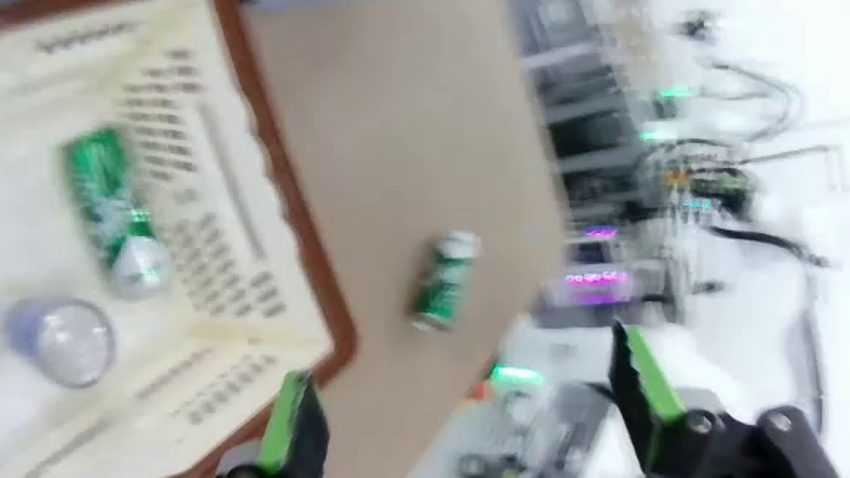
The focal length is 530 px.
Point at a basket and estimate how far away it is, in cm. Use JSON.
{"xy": [273, 217], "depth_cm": 30.9}
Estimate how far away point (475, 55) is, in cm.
91.0
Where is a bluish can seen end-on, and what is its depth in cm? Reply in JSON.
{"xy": [59, 341], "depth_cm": 23.6}
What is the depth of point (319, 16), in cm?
61.6
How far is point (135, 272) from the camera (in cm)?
35.8
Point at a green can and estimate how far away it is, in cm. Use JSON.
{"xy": [443, 278], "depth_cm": 68.8}
